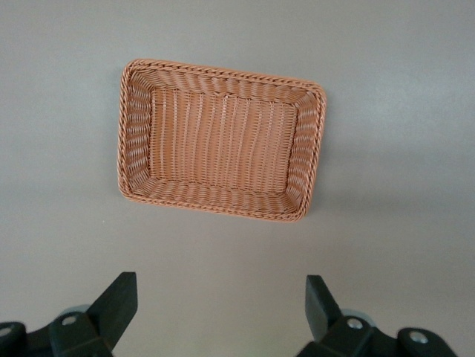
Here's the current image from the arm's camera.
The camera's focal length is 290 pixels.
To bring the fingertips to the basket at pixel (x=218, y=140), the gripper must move 3.1 centimeters to the left, 10.5 centimeters up and 39.4 centimeters forward.
